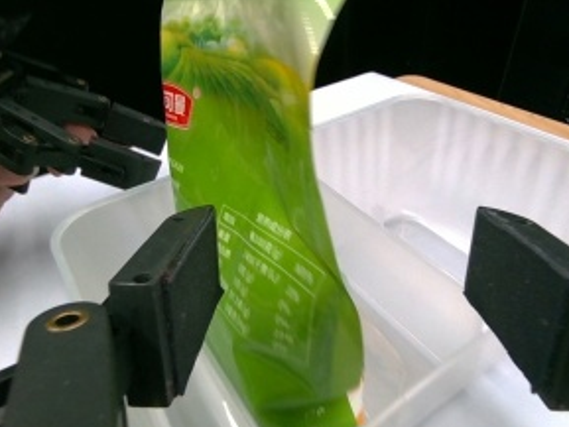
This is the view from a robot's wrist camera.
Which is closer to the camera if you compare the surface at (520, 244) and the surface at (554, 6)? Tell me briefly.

The surface at (520, 244) is nearer.

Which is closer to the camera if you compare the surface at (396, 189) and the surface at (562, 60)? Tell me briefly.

The surface at (396, 189) is nearer.

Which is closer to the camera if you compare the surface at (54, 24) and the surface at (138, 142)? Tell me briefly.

The surface at (138, 142) is nearer.

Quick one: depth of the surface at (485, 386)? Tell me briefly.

It's about 8.1 in away.

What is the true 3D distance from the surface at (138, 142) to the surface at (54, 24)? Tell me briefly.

approx 26.6 in

